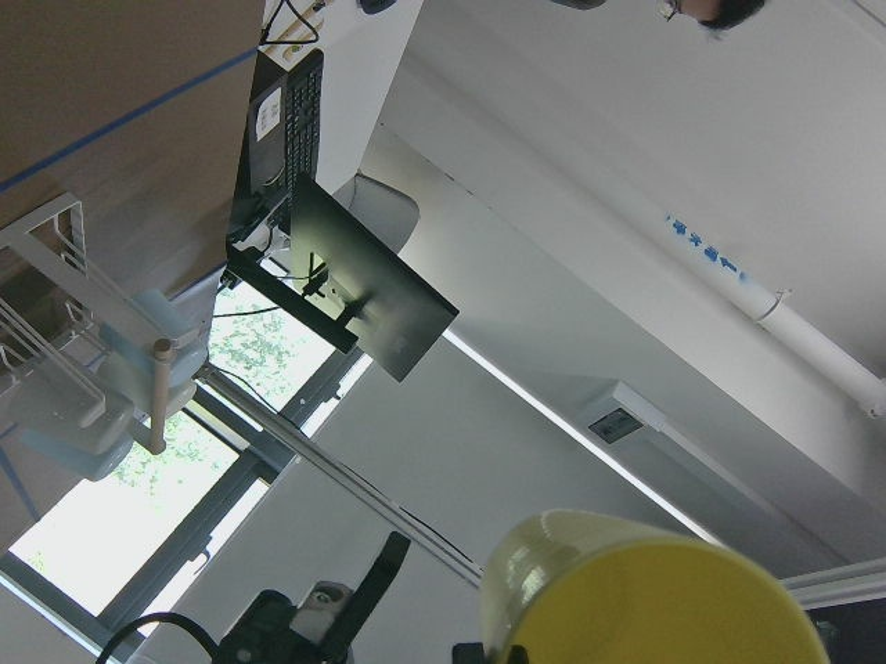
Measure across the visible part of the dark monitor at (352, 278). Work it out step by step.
True size ≈ 31.3 cm
Opposite edges: (291, 223), (429, 347)
Size in pixels = √((429 - 291)² + (347 - 223)²) = 186 px
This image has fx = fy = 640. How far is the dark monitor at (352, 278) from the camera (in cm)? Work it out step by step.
Depth = focal length × true size / size in pixels = 640 × 31.3 / 186 = 107.7 cm
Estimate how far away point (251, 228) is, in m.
1.198
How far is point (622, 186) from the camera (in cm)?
240.5
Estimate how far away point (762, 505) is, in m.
2.606
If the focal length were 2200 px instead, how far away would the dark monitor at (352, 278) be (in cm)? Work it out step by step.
Depth = focal length × true size / size in pixels = 2200 × 31.3 / 186 = 370.2 cm
